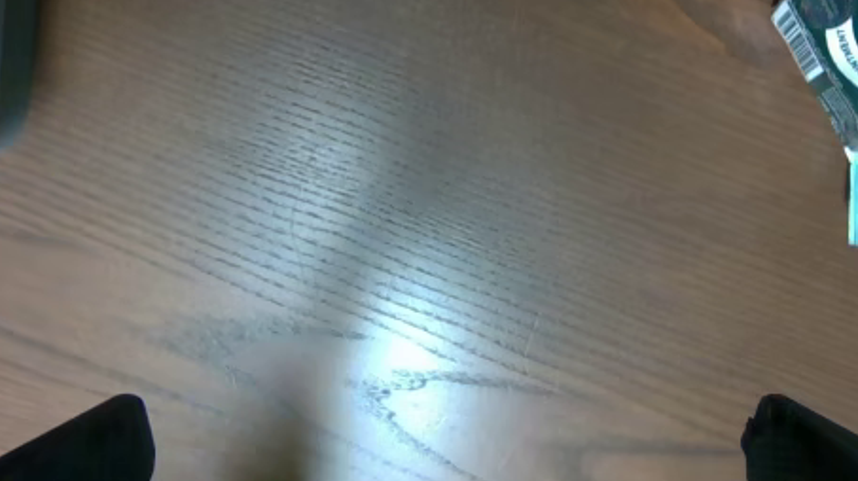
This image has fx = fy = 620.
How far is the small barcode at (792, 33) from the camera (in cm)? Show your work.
True span ≈ 2.9 cm
Endpoints: (778, 6), (815, 74)
Span in the image = √((815 − 778)² + (74 − 6)²) = 77 px
Depth = focal length × true span ÷ span in the image = 620 × 2.9 ÷ 77 = 23.4 cm
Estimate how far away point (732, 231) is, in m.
0.282
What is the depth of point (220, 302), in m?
0.304
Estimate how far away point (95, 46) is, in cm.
25.8
